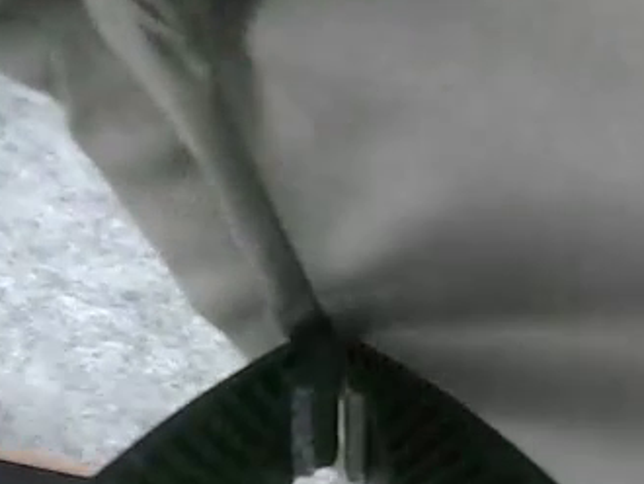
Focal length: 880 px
Prompt: Work out how far pixel x=161, y=28 is from the camera's viewpoint. [mm]
Response: 95mm

Prompt: pixel x=266, y=440 further from lens than pixel x=168, y=399
Yes or no?
Response: no

Prompt: Of pixel x=75, y=317 and pixel x=457, y=443, which is a longer way from the camera?
Response: pixel x=75, y=317

Prompt: depth from camera for pixel x=69, y=194
[mm]
Response: 128mm

Prompt: What's the depth to pixel x=278, y=303 in mm?
Response: 123mm

Prompt: Find the distance between pixel x=457, y=443 and pixel x=161, y=28. [mm]
Response: 59mm

